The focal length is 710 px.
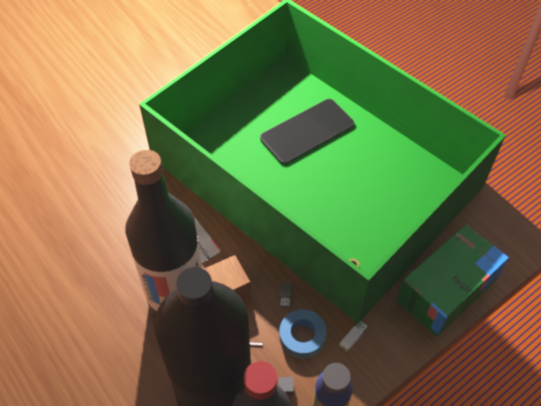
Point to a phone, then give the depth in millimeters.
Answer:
[307,130], 1088 millimeters

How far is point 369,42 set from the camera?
219.3 centimetres

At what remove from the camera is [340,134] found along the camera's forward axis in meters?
1.090

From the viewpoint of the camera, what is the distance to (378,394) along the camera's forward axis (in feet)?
2.842

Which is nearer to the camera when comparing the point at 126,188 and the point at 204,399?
the point at 204,399

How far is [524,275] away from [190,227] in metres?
0.479

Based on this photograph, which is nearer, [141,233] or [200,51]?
[141,233]

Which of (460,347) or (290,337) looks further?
(460,347)

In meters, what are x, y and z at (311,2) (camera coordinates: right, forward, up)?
(0.135, 2.296, 0.652)

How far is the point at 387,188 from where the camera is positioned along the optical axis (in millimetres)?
1037

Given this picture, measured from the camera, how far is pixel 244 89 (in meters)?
1.148

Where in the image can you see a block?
(287,385)

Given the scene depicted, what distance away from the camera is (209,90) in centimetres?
107.5

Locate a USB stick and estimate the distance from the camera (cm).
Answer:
(353, 336), 90.0 cm

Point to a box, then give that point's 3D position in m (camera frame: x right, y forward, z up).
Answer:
(451, 279), at (0.229, 0.888, -0.097)

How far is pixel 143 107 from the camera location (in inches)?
38.16

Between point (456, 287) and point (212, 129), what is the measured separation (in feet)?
1.472

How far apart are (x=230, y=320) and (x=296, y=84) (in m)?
0.598

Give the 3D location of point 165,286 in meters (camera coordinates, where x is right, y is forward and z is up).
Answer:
(-0.121, 0.821, -0.096)

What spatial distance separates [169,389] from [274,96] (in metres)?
0.498

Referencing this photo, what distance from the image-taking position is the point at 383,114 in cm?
109.7
